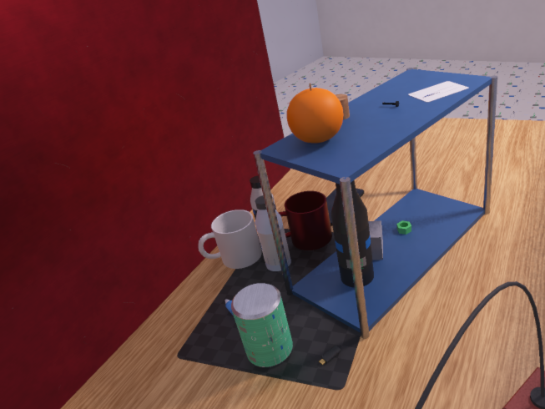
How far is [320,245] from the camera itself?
3.064 ft

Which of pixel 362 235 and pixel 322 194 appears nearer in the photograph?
pixel 362 235

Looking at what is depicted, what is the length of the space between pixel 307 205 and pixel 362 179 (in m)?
0.225

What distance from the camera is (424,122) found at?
678mm

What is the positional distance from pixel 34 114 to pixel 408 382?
2.635 feet

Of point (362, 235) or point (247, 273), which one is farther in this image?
point (247, 273)

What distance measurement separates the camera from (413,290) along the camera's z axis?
78.4 centimetres

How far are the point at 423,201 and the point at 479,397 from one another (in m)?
0.473

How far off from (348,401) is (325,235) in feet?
1.190

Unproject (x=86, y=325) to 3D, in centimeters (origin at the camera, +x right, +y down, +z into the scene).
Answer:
(-40.7, 26.7, 106.1)

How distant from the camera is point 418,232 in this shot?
0.899 metres

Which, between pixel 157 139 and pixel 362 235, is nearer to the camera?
pixel 362 235

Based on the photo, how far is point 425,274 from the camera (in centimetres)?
80.9

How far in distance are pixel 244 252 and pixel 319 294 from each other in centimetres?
18.3

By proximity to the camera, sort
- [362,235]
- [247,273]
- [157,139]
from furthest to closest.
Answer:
[157,139]
[247,273]
[362,235]

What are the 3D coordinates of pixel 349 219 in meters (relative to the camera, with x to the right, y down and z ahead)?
(0.101, 0.020, 0.603)

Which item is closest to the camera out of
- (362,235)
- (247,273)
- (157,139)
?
(362,235)

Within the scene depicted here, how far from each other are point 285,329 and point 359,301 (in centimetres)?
11.8

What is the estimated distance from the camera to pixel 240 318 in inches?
26.11

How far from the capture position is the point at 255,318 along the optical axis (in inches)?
25.79

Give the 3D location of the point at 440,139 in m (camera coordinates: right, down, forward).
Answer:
(0.455, -0.175, 1.236)

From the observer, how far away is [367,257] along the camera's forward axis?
2.554 feet

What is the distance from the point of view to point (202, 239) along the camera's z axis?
0.920 meters
